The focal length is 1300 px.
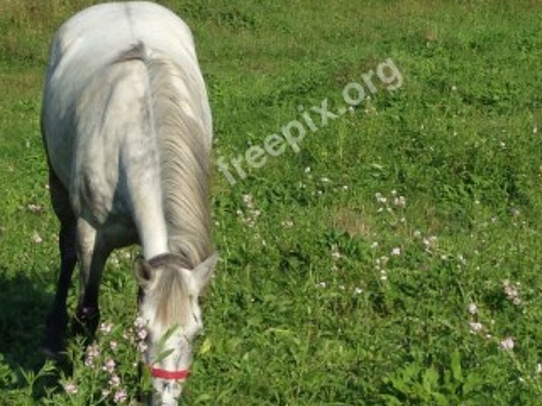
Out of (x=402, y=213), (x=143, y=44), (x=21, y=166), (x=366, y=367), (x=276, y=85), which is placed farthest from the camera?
(x=276, y=85)

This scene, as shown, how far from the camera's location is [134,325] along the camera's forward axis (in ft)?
20.7

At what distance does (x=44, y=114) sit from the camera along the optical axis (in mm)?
9160

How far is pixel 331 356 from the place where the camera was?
7.04 metres

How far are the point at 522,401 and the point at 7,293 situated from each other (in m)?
4.67

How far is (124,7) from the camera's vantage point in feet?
31.4

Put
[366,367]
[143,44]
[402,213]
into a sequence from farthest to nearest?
1. [402,213]
2. [143,44]
3. [366,367]

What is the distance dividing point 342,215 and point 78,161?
3.05 m

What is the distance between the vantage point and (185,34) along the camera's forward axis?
9.42 meters

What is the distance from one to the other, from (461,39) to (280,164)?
18.5ft

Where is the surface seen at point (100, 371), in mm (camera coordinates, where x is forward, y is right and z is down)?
(6061, -780, 775)

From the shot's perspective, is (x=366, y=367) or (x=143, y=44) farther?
(x=143, y=44)

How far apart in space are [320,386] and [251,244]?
295cm

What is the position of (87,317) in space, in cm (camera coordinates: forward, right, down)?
(786, -109, 68)

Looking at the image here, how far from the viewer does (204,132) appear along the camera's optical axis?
767cm

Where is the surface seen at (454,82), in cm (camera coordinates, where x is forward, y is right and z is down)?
(1457, 207, -137)

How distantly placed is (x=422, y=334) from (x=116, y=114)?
85.2 inches

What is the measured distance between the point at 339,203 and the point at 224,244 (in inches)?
64.7

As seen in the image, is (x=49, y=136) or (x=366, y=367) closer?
(x=366, y=367)

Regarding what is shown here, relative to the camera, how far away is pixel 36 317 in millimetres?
9091

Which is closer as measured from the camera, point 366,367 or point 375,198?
point 366,367

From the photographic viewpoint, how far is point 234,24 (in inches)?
751

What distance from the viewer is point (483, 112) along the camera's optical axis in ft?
44.5
